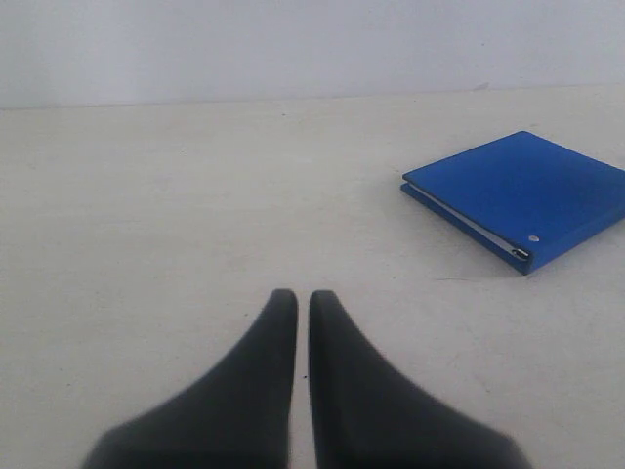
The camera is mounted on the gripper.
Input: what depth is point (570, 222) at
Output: 389 mm
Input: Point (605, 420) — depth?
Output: 275 mm
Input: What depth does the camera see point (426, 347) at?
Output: 315 mm
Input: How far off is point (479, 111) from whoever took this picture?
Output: 626 mm
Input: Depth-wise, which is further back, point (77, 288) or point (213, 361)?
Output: Point (77, 288)
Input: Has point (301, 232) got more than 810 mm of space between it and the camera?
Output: No
